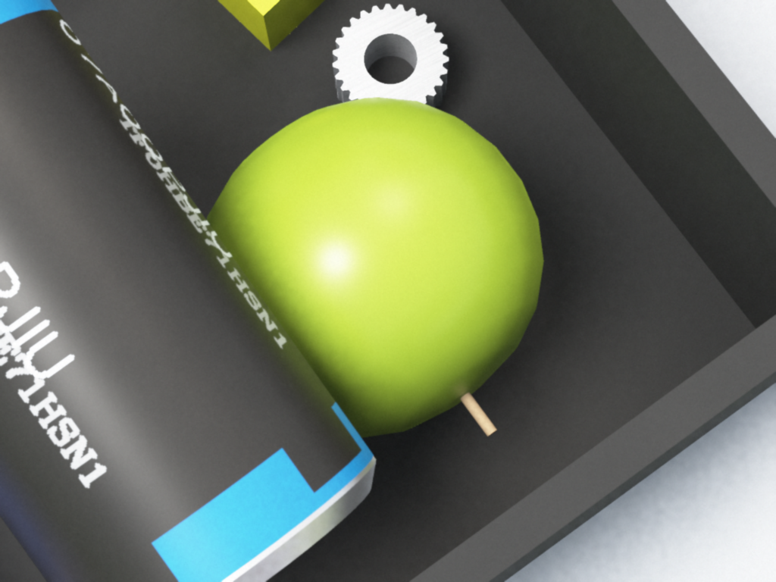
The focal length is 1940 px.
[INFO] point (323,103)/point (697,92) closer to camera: Point (697,92)
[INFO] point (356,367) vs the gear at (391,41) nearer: Point (356,367)
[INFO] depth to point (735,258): 44.4 cm
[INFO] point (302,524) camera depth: 35.6 cm
